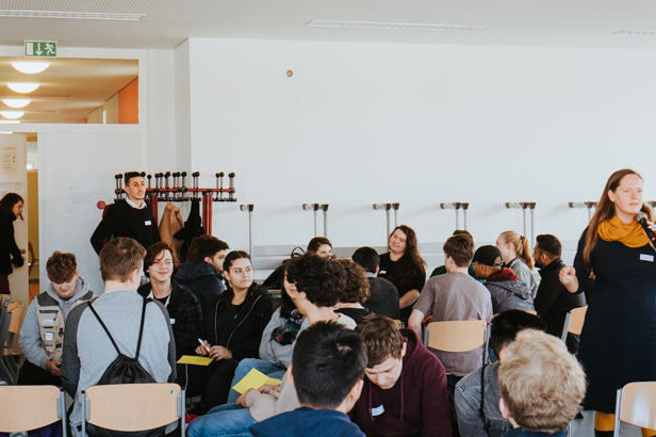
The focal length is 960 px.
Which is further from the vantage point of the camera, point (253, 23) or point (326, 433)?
point (253, 23)

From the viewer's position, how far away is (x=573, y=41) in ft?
31.3

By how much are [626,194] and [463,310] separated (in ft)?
5.66

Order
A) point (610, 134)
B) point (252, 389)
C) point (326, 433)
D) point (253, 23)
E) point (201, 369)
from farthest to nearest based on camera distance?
point (610, 134)
point (253, 23)
point (201, 369)
point (252, 389)
point (326, 433)

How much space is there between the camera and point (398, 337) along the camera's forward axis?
323cm

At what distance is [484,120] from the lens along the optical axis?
991cm

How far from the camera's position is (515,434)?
2024 millimetres

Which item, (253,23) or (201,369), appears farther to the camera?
(253,23)

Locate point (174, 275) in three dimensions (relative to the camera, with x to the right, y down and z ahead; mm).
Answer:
(-1015, 382, 6522)

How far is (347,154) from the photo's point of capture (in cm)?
967

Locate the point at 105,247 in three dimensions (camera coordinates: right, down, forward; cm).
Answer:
(-97, 13, 436)

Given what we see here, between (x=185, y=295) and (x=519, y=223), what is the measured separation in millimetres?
5293

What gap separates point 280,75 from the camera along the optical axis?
9.55m

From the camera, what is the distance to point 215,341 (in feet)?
17.5

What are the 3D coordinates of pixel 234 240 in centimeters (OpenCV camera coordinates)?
(-90, 22, 950)

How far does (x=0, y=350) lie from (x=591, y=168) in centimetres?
633

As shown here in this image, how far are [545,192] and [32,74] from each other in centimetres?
565

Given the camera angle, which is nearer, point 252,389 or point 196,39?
point 252,389

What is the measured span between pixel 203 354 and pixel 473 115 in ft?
17.9

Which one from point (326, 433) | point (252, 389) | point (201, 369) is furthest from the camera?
point (201, 369)

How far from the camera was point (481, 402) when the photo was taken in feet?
10.3

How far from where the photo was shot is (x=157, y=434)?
4.11 metres

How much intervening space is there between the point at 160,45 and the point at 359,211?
255 centimetres
